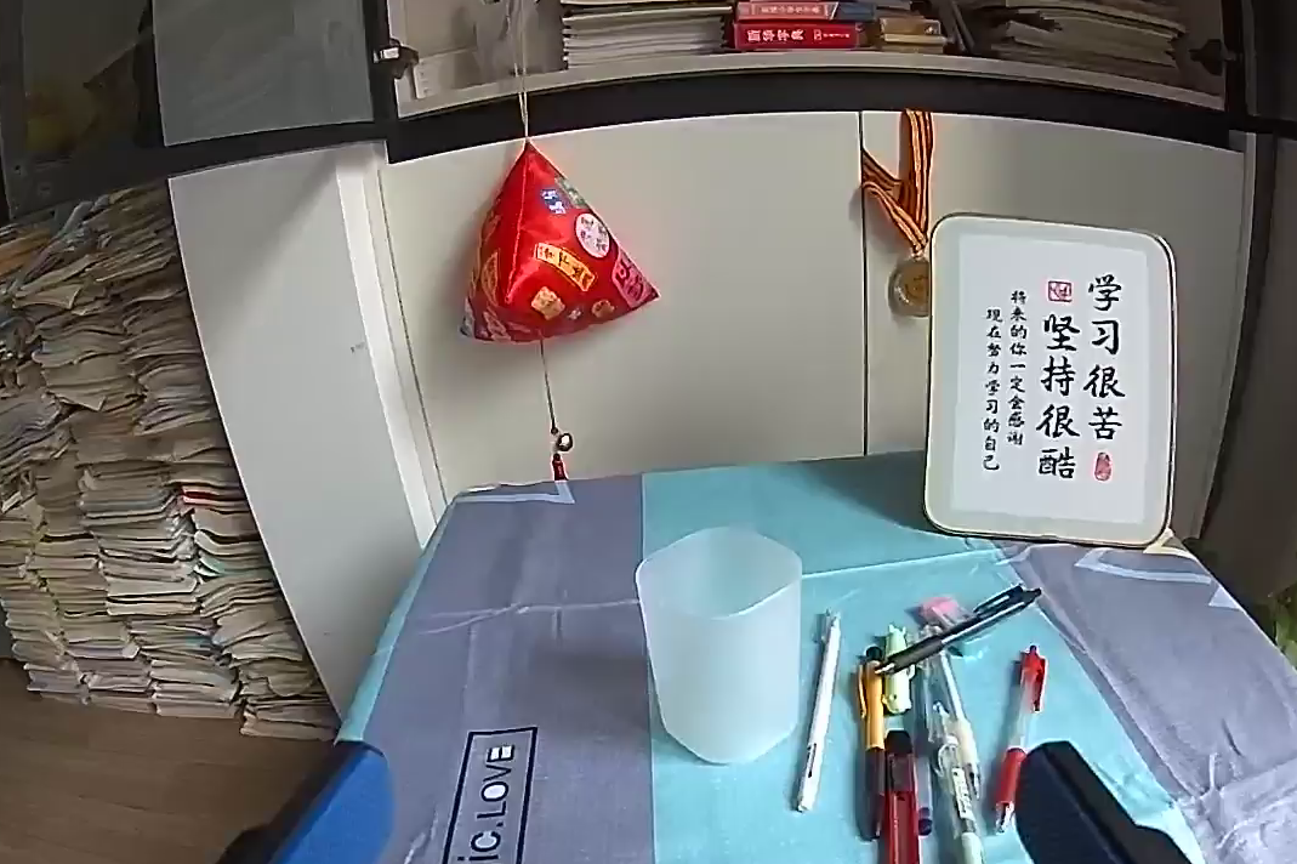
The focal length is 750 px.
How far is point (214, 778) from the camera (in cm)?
99.2
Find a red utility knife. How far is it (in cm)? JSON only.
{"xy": [902, 842], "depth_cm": 30.4}
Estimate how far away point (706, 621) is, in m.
0.315
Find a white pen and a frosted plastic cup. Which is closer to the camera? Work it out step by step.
White pen: at (819, 711), depth ≈ 38.0 cm
Frosted plastic cup: at (720, 660), depth ≈ 32.7 cm
Comparison: 32.7 < 38.0
Answer: frosted plastic cup
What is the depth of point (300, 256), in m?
0.665
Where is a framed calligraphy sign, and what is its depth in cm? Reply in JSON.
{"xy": [1051, 381], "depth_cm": 49.7}
